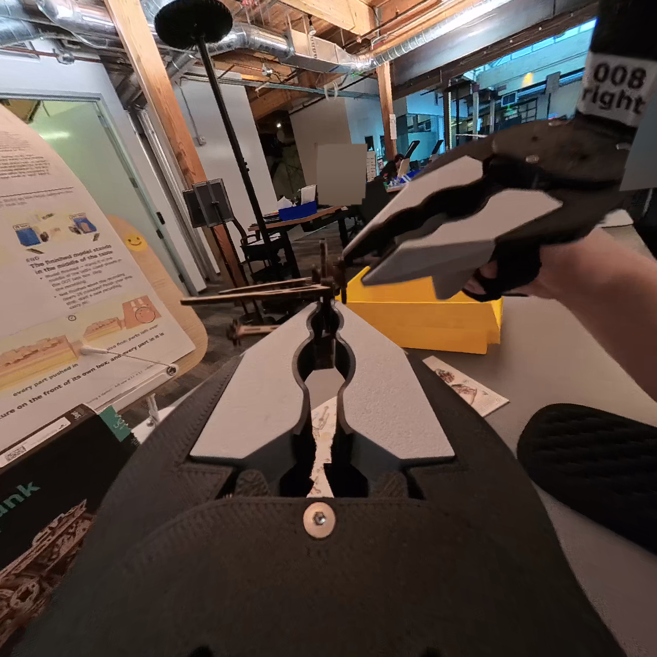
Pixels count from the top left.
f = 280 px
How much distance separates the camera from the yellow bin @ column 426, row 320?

about 47 centimeters

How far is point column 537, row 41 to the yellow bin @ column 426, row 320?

about 693 centimeters

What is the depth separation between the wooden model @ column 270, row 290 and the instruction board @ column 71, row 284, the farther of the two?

about 17 centimeters

